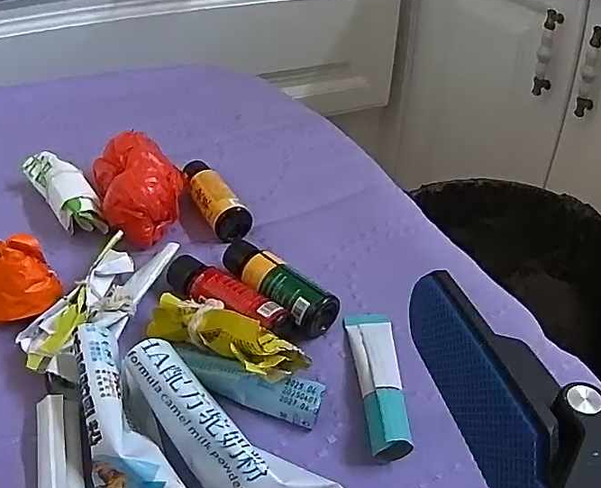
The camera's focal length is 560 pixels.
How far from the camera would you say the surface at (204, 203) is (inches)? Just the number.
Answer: 12.9
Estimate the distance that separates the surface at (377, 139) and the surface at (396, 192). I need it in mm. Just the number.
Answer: 712
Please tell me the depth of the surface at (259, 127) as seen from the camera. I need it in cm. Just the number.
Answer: 43.6
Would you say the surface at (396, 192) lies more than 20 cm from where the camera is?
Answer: Yes.
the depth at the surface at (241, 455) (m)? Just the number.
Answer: 0.191
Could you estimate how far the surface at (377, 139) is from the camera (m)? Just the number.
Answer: 1.059
